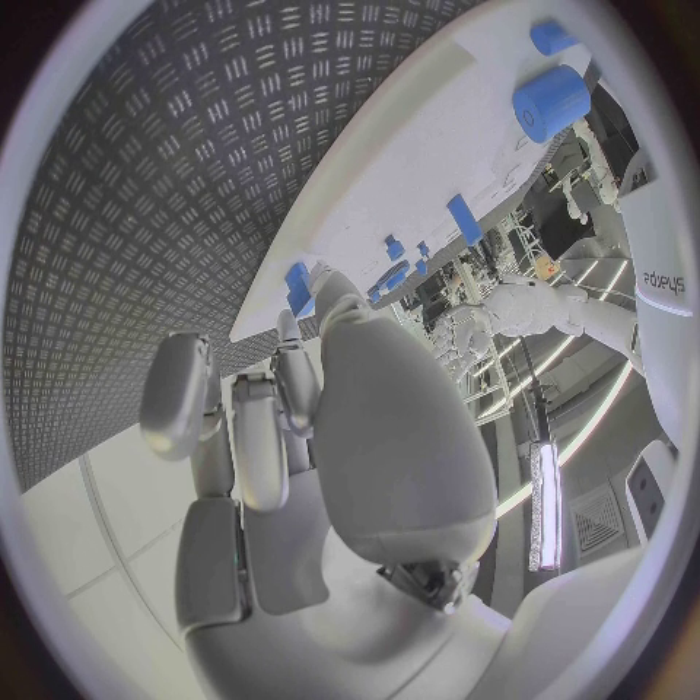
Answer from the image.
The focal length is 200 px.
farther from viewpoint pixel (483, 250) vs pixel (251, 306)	pixel (483, 250)
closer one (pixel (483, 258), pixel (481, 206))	pixel (481, 206)
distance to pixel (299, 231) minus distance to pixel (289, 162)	0.033 m
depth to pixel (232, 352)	0.217 m
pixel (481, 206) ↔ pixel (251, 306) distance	0.322 m
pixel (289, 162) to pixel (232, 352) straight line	0.196 m
